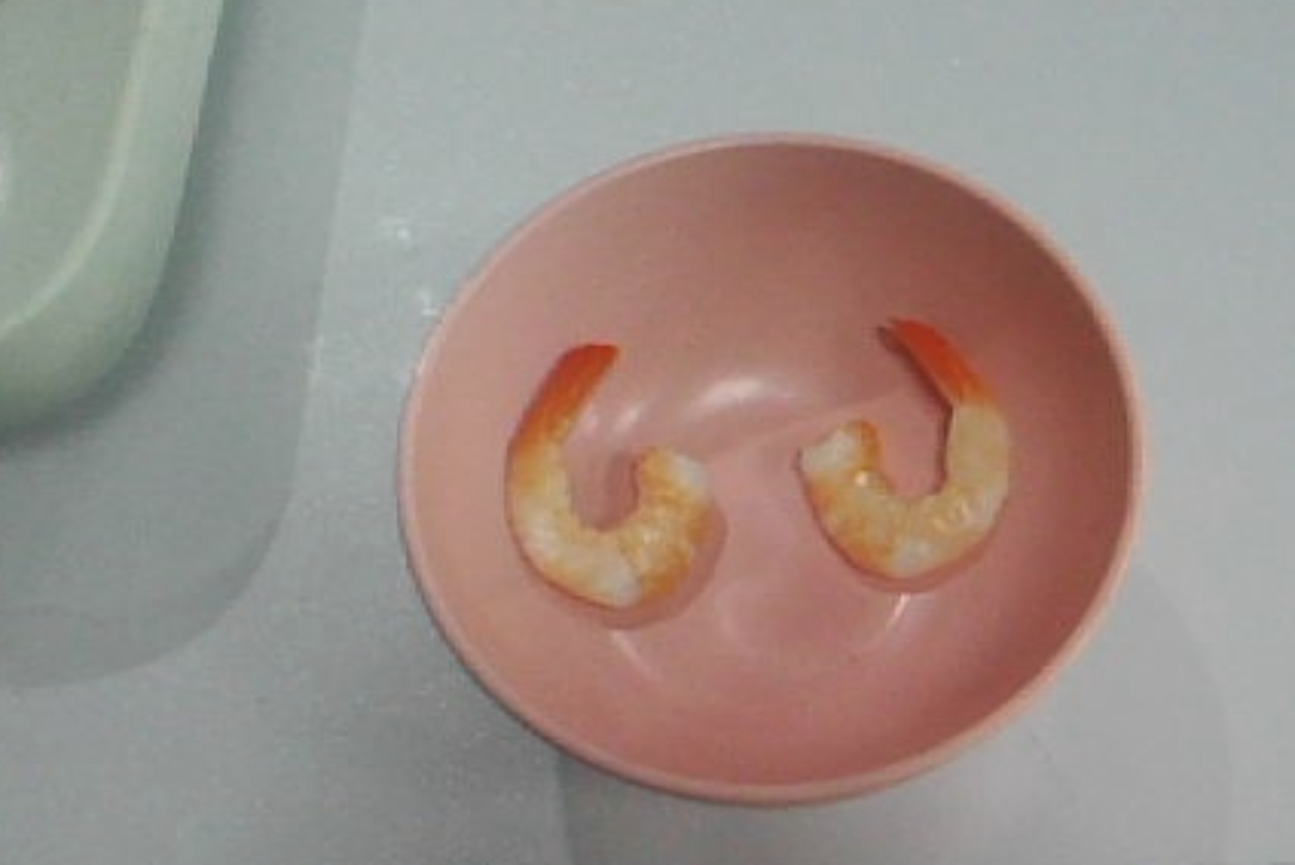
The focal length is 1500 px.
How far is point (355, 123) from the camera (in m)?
0.380
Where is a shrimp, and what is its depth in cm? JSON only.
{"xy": [627, 563], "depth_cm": 31.1}
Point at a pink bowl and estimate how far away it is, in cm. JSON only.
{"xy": [743, 264], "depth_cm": 31.6}
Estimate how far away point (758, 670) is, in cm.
31.2
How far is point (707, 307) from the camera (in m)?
0.320
